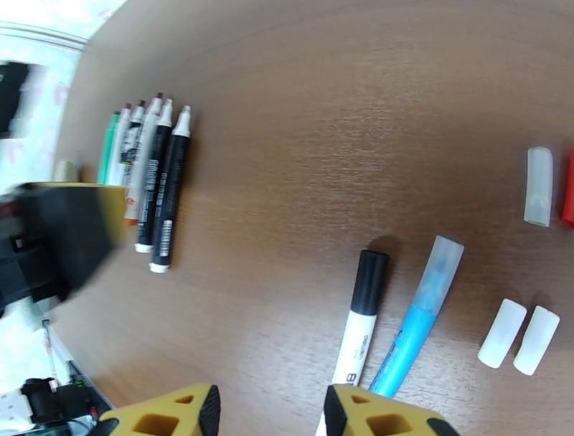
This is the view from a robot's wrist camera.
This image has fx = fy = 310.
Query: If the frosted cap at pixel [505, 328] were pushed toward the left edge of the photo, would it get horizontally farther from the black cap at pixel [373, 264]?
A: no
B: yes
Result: A
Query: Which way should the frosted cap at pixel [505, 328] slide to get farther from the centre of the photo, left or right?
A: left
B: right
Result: B
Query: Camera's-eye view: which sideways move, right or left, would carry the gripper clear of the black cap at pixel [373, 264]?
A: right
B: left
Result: B
